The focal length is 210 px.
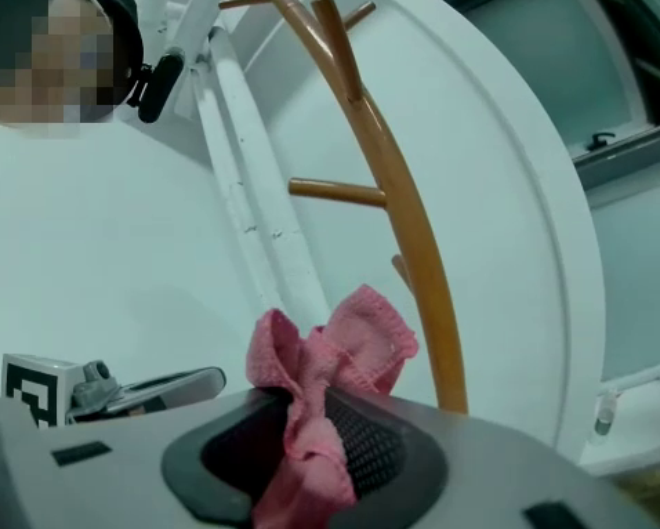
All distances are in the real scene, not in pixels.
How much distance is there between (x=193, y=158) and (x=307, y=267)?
841 mm

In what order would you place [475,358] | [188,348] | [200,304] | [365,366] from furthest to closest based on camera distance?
[200,304] > [188,348] > [475,358] > [365,366]

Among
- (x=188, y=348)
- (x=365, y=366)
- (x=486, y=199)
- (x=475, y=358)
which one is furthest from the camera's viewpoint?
(x=188, y=348)

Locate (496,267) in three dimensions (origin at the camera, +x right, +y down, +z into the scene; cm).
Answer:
(38.6, -0.2, 42.4)

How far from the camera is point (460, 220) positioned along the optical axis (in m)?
0.457

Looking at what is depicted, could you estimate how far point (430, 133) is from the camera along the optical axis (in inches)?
17.70

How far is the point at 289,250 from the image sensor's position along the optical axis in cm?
52.1

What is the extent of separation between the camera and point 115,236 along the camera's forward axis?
0.521 meters

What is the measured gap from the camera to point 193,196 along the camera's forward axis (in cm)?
78.8

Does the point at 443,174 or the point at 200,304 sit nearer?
the point at 443,174

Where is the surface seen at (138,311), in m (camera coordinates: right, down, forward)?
(-0.635, 0.144, 0.517)

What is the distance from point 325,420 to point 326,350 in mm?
38

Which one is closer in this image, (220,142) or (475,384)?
(475,384)

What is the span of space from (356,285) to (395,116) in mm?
500

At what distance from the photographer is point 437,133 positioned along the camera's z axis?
0.439 m

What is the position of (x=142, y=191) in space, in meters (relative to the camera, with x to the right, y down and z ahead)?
(-0.733, -0.315, 0.629)

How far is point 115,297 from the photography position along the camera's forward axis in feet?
1.552

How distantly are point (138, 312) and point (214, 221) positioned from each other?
1.585 ft

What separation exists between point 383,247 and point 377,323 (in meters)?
0.507

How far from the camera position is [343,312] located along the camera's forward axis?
11.5 cm

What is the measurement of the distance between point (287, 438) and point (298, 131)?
82.4 cm

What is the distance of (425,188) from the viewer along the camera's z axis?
0.491 metres

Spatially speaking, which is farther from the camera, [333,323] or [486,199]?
[486,199]
